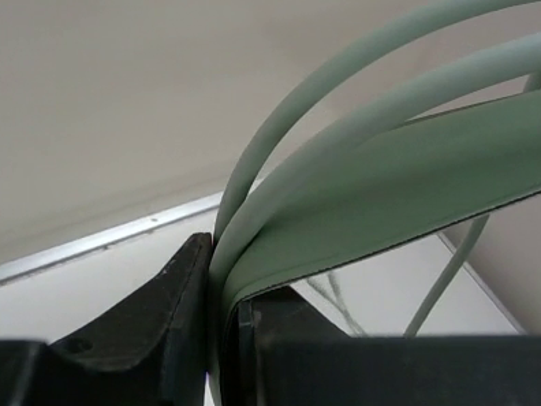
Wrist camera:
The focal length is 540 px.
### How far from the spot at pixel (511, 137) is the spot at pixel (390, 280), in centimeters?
71.4 centimeters

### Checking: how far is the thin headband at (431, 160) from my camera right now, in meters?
0.099 meters

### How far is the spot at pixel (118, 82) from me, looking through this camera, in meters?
0.535 meters

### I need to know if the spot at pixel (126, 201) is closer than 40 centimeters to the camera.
No

